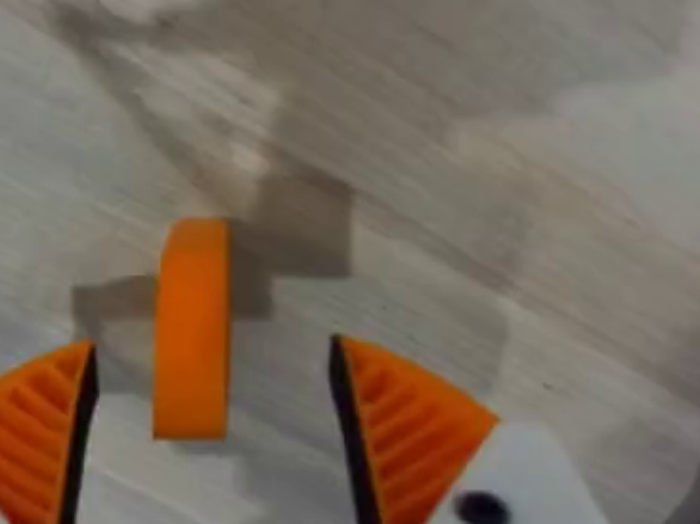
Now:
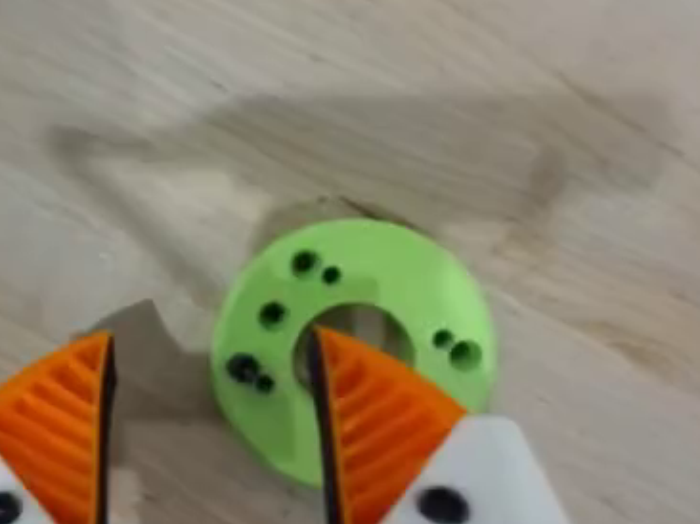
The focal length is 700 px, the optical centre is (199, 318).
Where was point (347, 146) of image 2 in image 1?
out of view
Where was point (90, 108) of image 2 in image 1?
out of view
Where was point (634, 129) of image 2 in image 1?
out of view
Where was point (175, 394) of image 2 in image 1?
out of view
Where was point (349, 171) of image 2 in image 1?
out of view
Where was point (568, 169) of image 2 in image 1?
out of view
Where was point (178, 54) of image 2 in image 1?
out of view
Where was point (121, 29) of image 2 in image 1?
out of view
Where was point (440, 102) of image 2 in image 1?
out of view
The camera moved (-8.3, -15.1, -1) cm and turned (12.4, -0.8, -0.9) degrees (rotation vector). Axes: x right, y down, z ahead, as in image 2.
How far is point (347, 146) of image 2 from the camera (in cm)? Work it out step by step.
In image 1: out of view, so can't triangulate
Depth by eye ≈ 23.0 cm
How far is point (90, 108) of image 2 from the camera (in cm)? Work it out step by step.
In image 1: out of view, so can't triangulate
Depth by eye ≈ 23.4 cm
